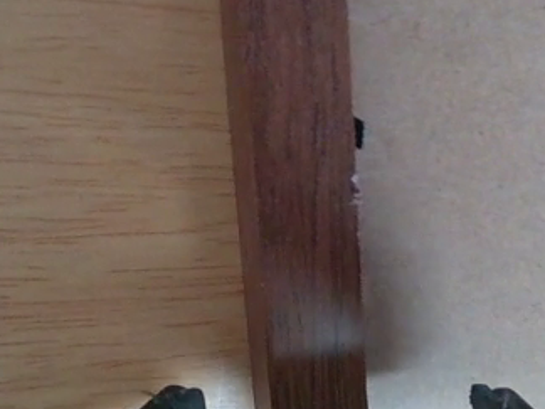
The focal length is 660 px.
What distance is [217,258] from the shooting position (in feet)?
0.350

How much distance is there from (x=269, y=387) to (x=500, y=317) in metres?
0.049

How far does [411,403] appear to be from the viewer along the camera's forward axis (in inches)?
4.58

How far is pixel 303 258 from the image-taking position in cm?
9.1

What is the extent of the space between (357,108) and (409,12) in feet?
0.058

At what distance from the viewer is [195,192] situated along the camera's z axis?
104mm

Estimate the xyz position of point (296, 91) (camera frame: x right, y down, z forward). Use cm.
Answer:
(0.3, -1.5, 8.7)

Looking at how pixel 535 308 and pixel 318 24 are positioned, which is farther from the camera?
pixel 535 308

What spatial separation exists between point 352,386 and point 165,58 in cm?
5.6

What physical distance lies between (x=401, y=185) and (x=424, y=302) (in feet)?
0.070

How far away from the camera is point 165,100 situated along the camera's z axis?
3.93 inches

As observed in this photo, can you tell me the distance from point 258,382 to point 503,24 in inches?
2.81

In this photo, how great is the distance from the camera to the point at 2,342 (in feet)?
0.333

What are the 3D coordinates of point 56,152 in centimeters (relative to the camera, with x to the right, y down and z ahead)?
(-3.1, -0.8, 9.8)

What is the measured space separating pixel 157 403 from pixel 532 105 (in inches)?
3.09

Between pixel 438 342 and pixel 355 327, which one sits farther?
pixel 438 342

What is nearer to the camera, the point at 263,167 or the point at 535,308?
the point at 263,167

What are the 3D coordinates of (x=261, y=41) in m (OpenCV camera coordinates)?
(-0.001, -0.021, 0.085)

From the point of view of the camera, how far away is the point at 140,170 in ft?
0.332

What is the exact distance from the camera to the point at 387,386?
0.115 m

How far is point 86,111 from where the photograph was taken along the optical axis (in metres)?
0.098
